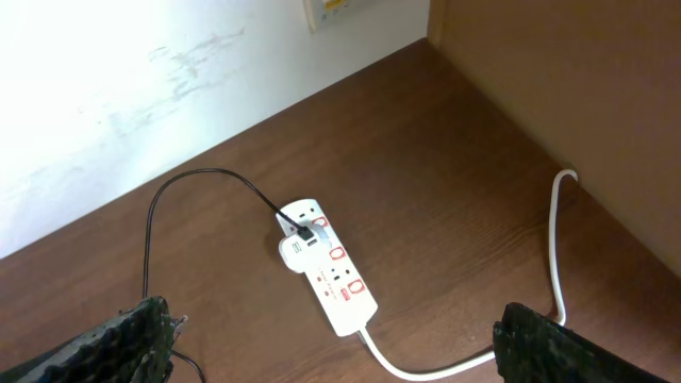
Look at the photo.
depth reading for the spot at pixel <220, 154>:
24.4 inches
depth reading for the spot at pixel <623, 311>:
17.6 inches
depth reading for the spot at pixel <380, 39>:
25.2 inches
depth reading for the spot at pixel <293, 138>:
24.4 inches
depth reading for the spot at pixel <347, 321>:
17.8 inches
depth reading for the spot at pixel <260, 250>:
21.0 inches
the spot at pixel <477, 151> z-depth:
22.5 inches
